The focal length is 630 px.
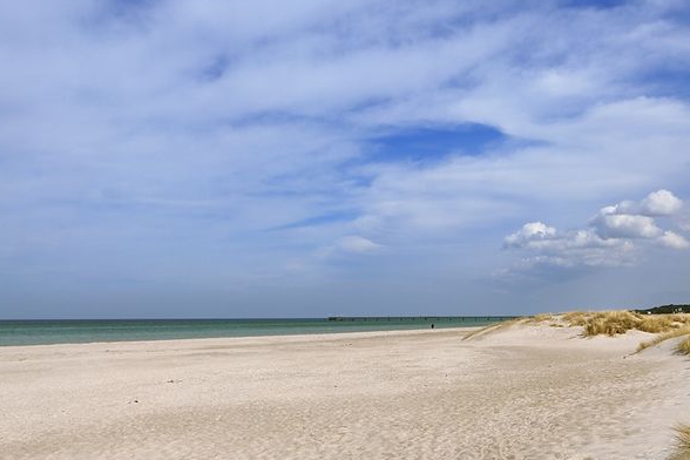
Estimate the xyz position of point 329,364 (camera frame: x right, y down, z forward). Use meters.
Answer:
(-0.61, 5.55, 25.37)

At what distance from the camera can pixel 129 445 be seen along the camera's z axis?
437 inches

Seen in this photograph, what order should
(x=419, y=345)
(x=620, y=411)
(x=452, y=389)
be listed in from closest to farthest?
(x=620, y=411), (x=452, y=389), (x=419, y=345)

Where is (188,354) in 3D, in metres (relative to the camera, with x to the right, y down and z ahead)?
(-7.93, 6.51, 32.54)

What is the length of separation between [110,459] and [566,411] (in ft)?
27.2

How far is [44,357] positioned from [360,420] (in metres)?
24.4

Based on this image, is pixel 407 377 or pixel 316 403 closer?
pixel 316 403

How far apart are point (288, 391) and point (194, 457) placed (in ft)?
24.0

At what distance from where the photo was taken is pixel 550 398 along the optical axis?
535 inches

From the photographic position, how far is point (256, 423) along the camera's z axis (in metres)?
12.7

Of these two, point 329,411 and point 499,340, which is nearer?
point 329,411

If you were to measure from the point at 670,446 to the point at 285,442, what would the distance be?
243 inches

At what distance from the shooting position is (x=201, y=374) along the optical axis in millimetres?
22346

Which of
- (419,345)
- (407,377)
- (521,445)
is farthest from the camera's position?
(419,345)

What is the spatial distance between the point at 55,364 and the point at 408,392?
18.1 m

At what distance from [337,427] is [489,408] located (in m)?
3.40

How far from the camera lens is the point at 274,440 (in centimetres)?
1095

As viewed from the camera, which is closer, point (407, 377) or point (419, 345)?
point (407, 377)

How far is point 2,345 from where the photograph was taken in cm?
4170

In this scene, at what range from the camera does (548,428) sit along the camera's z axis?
10.3 metres

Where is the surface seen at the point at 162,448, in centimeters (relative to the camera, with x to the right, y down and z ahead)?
(-307, 374, 1067)

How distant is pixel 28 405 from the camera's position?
16184 millimetres

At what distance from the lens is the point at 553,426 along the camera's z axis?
10.5 m
